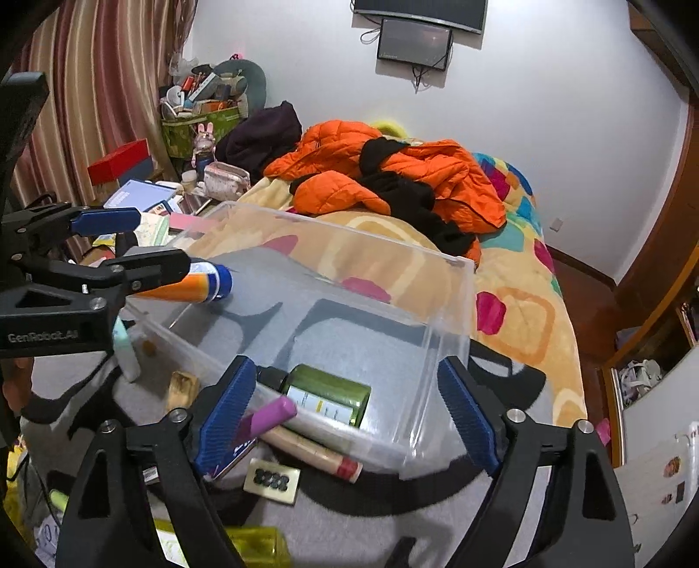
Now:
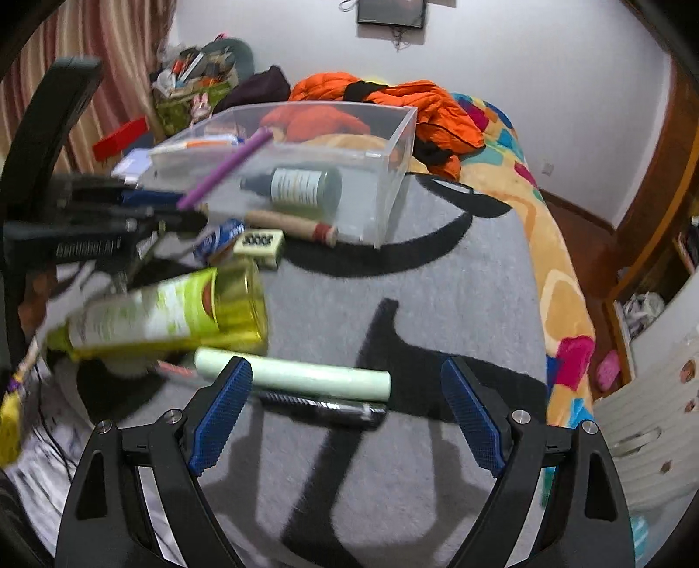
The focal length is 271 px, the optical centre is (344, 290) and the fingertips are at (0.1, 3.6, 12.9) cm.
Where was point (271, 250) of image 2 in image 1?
[287, 495]
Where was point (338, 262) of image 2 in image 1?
[359, 498]
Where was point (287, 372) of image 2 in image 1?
out of view
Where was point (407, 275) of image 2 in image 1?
[428, 511]
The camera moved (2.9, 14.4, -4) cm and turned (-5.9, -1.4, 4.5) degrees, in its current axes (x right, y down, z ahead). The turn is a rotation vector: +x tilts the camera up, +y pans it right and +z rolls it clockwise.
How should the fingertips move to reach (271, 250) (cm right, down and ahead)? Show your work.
In image 1: (287, 495)
Lens distortion: too large to triangulate
Estimated depth ≈ 18.1 cm
Right of the camera ≈ -5.1 cm
Down from the camera ≈ -2.8 cm
Offset = (right, down, depth) - fingertips = (-5.1, -2.8, 18.1) - (0.1, 3.6, 12.9) = (-5.2, -6.4, 5.2) cm
Would closing now pinch that exact spot? no
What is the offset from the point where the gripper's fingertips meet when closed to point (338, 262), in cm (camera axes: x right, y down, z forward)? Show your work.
In image 1: (359, 498)
Lens distortion: too large to triangulate
Estimated depth ≈ 19.5 cm
Right of the camera = (x - centre x) × depth / focal length = (338 - 344) × 19.5 / 271 = -0.4 cm
Down from the camera = (y - centre y) × depth / focal length = (262 - 290) × 19.5 / 271 = -2.0 cm
Offset = (right, down, depth) - fingertips = (-0.4, -2.0, 19.5) - (0.1, 3.6, 12.9) = (-0.5, -5.6, 6.6) cm
Would closing now pinch that exact spot? no
